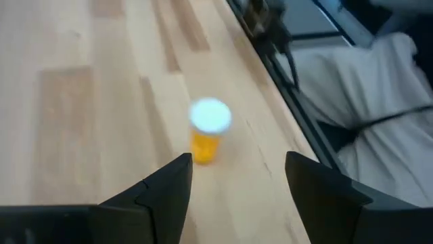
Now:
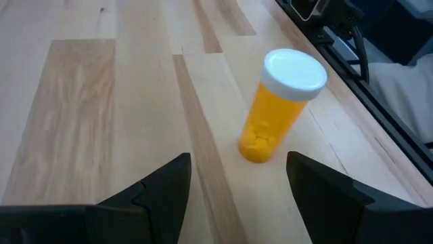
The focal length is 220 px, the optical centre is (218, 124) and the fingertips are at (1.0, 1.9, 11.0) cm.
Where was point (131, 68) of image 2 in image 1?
[106, 93]
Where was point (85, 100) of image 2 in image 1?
[74, 124]
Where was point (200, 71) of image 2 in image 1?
[162, 91]
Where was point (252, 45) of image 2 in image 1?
[206, 60]
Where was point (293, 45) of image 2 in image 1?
[241, 55]
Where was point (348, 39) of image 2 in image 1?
[283, 53]
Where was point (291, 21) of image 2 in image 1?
[243, 31]
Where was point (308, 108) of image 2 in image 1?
[245, 115]
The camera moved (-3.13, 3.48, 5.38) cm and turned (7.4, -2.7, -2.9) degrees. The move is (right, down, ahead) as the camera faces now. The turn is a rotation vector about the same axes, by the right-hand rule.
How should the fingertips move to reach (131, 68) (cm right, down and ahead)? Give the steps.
In image 1: (106, 93)
Lens distortion: small
With the camera's turn undone = (106, 93) rotated by (-7.4, 2.7, 2.9) degrees = (121, 117)
Parallax in y = 117 - 68 = 49 px
Pixels from centre = 117 - 124 = -7 px
Depth = (focal length · move down - pixels from centre · move ahead) / parallax = (220 · 3.48 - (-7) · 5.38) / 49 = (765.6 - (-37.66)) / 49 = 803.26 / 49 = 16.4 cm
Right of the camera = (x - centre x) · depth / focal length = (131 - 218) · 16.4 / 220 = -6.5 cm
Down from the camera = (y - centre y) · depth / focal length = (68 - 124) · 16.4 / 220 = -4.2 cm
From the fingertips = (right, down, depth) - fingertips = (-6.5, -4.2, 16.4) - (1.0, 1.9, 11.0) = (-7.5, -6.1, 5.4) cm
Would closing now pinch that exact spot? no
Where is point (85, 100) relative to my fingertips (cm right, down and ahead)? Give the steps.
In image 1: (74, 124)
Lens distortion: small
With the camera's turn undone = (74, 124) rotated by (-7.4, 2.7, 2.9) degrees = (87, 145)
Parallax in y = 145 - 100 = 45 px
Pixels from centre = 145 - 124 = 21 px
Depth = (focal length · move down - pixels from centre · move ahead) / parallax = (220 · 3.48 - 21 · 5.38) / 45 = (765.6 - 112.98) / 45 = 652.62 / 45 = 14.5 cm
Right of the camera = (x - centre x) · depth / focal length = (85 - 218) · 14.5 / 220 = -8.8 cm
Down from the camera = (y - centre y) · depth / focal length = (100 - 124) · 14.5 / 220 = -1.6 cm
From the fingertips = (right, down, depth) - fingertips = (-8.8, -1.6, 14.5) - (1.0, 1.9, 11.0) = (-9.8, -3.5, 3.5) cm
Would closing now pinch that exact spot? no
